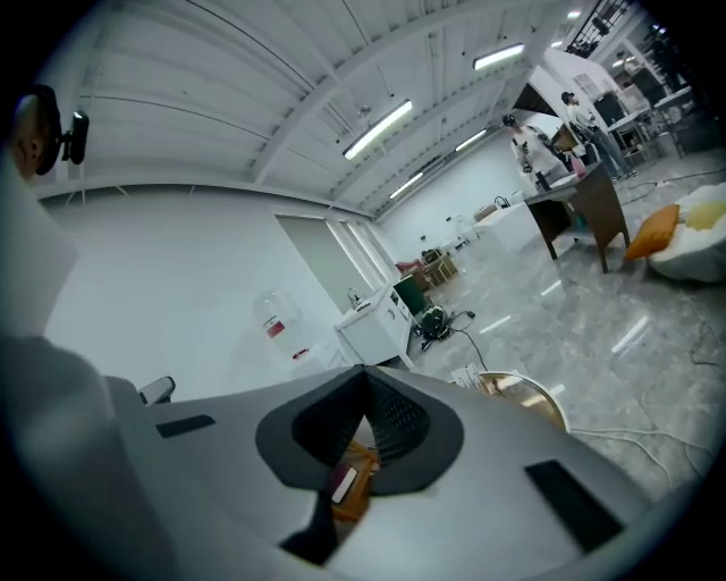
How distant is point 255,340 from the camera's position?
1.080m

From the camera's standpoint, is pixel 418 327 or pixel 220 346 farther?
pixel 418 327

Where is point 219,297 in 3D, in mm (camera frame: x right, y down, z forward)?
(-1071, 101, 1021)

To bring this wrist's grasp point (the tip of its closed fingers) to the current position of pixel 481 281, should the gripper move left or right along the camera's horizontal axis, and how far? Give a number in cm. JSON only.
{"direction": "right", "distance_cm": 171.6}

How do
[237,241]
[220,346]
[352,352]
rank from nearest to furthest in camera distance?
[220,346], [237,241], [352,352]

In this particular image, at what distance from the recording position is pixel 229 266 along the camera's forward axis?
3.968 feet

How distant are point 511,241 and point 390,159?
9.880 feet

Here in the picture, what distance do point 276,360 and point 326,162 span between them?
2855 millimetres

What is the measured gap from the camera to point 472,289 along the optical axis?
7.402 ft

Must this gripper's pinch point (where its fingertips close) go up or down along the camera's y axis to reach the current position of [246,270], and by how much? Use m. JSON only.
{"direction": "up", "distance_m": 0.171}

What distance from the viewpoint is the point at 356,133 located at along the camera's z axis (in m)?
2.140

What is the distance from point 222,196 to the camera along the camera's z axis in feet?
4.797

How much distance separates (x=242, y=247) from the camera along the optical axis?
1392mm

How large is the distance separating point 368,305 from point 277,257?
1.096m

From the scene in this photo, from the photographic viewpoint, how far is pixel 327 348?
1.050 metres

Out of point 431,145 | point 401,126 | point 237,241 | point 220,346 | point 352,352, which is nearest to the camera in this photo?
point 220,346

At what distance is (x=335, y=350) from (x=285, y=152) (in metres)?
2.354

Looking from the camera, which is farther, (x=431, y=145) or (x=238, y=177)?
(x=431, y=145)

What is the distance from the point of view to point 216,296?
3.298ft

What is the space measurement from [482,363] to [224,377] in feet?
5.783

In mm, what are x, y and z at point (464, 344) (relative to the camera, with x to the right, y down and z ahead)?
(906, 559, 1411)

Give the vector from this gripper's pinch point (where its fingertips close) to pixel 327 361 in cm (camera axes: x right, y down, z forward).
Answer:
(-23.0, 41.3, 85.9)

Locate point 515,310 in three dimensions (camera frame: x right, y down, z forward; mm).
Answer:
(1362, 241, 1267)

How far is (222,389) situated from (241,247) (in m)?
1.206

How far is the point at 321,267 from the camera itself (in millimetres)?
2546

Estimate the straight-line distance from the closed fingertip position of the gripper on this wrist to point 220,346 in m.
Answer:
1.256

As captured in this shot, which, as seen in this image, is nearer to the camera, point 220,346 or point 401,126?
point 220,346
